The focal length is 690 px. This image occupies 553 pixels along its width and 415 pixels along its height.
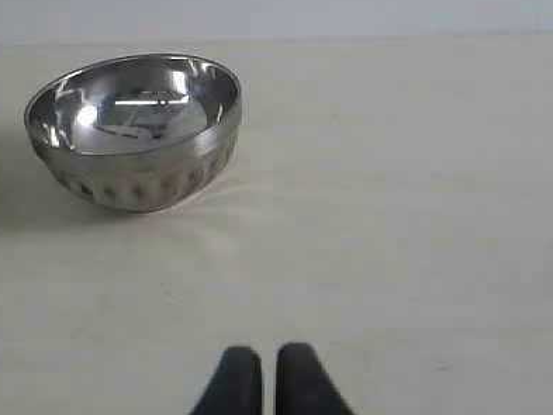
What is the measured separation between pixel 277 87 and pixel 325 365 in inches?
12.39

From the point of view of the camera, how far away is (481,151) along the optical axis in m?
0.494

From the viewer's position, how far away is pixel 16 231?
1.465 feet

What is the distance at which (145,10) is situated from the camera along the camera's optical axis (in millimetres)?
675

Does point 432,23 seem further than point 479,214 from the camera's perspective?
Yes

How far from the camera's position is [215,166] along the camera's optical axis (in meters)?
0.444

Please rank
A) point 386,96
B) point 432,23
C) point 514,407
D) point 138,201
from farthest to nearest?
1. point 432,23
2. point 386,96
3. point 138,201
4. point 514,407

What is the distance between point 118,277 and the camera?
1.326 feet

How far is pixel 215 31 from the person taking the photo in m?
0.682

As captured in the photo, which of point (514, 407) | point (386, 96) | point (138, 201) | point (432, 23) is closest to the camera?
point (514, 407)

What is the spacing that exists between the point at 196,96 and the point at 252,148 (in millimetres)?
61

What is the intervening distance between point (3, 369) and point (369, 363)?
0.602 ft

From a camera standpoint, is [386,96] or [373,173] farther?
[386,96]

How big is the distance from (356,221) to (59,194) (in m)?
0.206

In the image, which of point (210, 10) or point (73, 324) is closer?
point (73, 324)

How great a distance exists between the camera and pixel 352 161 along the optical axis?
49.3 cm

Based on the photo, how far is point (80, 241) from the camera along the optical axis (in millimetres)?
433

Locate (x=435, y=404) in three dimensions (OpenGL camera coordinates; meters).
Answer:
(0.073, -0.090, -0.319)

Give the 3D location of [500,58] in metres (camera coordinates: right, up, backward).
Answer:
(0.198, 0.132, -0.620)

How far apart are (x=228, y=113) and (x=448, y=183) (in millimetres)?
154

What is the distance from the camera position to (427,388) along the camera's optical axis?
1.069ft

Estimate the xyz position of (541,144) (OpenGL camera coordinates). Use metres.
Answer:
(0.187, 0.045, -0.496)

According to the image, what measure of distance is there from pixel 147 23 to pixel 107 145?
25.5 centimetres
